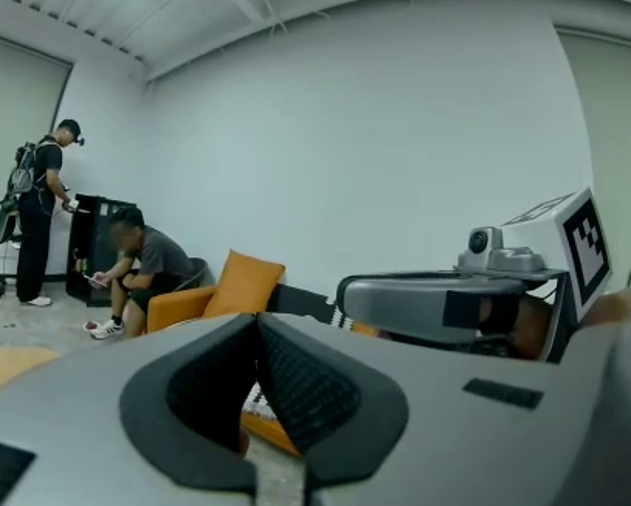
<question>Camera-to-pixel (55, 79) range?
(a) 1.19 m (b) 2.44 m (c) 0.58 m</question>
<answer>a</answer>
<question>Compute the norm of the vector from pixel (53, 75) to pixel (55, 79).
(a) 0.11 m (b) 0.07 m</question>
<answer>b</answer>
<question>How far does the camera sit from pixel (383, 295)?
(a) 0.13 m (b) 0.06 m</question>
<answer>a</answer>
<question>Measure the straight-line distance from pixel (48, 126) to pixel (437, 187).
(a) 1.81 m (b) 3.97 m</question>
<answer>b</answer>
